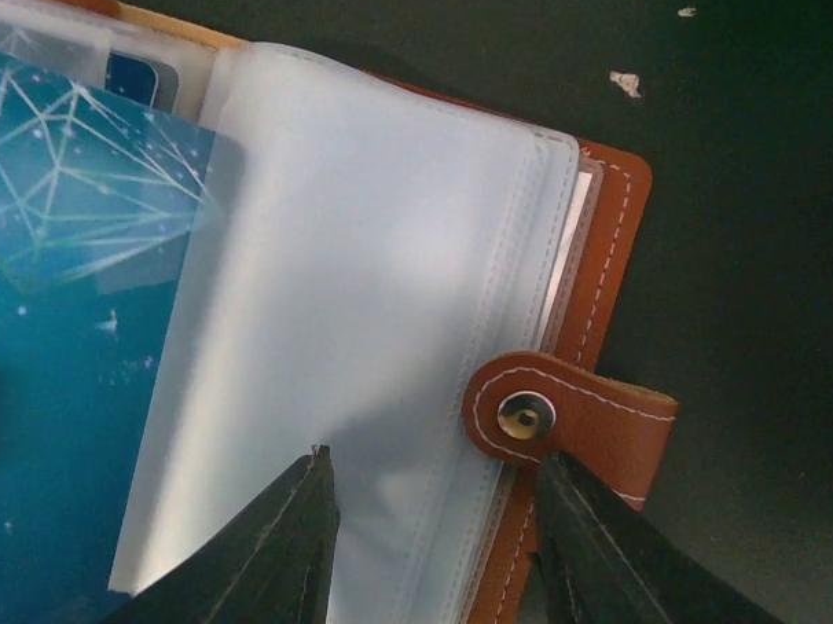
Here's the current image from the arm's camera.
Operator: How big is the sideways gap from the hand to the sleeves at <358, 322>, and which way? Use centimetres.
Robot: left: 1.3 cm
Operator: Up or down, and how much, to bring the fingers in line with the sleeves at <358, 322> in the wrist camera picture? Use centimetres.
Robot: up: 2.7 cm
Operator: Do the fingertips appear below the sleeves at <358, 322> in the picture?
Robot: yes
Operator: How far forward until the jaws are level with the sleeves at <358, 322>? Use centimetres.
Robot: 1.0 cm
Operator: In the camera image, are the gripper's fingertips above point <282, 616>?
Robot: yes
